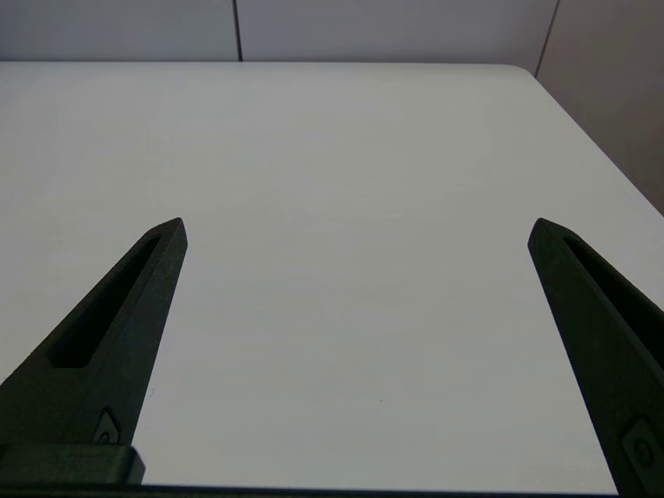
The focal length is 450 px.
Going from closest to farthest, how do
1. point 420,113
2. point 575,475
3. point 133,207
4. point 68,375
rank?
1. point 68,375
2. point 575,475
3. point 133,207
4. point 420,113

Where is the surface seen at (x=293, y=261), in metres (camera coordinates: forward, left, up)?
(0.330, 0.029, -0.010)

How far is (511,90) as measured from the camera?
553 mm

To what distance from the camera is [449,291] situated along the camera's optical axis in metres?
0.311

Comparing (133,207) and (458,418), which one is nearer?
(458,418)

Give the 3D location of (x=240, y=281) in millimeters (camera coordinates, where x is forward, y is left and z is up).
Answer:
(316, 66, -23)

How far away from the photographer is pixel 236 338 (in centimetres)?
28.2

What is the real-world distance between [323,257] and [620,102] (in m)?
0.575

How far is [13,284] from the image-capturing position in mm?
312

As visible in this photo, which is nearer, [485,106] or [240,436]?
[240,436]

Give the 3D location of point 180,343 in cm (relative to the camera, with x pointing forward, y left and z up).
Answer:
(27.9, 9.7, -6.0)

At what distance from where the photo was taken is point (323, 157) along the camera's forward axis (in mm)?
436

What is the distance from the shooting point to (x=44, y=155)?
0.435 meters

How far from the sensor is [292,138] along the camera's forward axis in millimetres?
462

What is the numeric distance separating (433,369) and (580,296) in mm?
175

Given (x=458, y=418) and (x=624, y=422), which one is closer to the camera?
(x=624, y=422)

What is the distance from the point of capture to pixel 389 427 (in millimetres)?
242

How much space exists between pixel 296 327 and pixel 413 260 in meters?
0.103

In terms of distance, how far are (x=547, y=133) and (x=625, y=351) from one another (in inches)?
17.58

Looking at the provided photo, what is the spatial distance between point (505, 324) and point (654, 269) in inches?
5.22

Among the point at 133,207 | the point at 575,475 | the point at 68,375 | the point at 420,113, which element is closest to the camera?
the point at 68,375

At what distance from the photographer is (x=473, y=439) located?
238 mm

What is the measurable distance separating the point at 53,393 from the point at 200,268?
25.6cm
